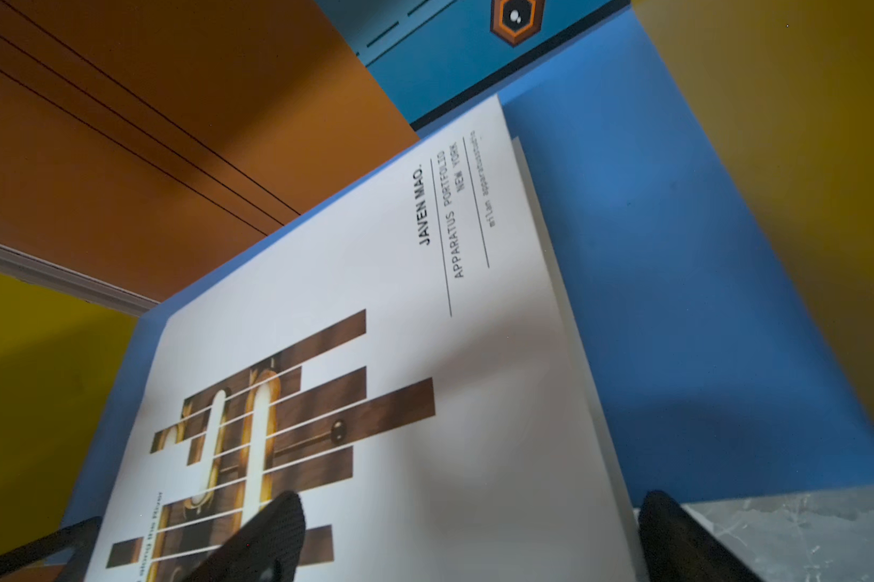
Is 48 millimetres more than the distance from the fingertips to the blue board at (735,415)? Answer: no
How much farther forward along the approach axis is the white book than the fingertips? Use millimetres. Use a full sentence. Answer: The approach depth from the fingertips to the white book is about 51 millimetres.
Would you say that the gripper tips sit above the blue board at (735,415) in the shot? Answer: No.
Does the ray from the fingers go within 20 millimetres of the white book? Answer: no
